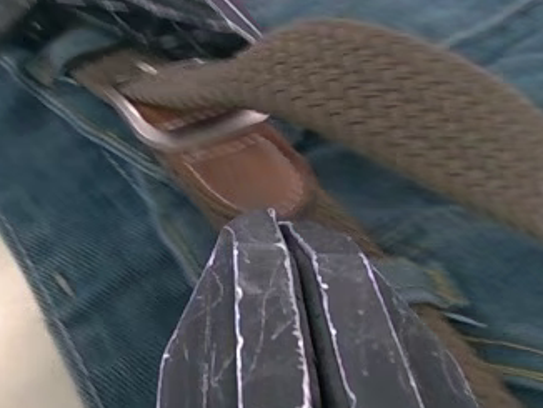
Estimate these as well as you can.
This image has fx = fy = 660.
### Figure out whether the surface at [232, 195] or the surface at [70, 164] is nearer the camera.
The surface at [232, 195]

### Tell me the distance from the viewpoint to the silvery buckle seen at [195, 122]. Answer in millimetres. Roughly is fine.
Roughly 167 mm

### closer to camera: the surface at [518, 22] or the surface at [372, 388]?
The surface at [372, 388]

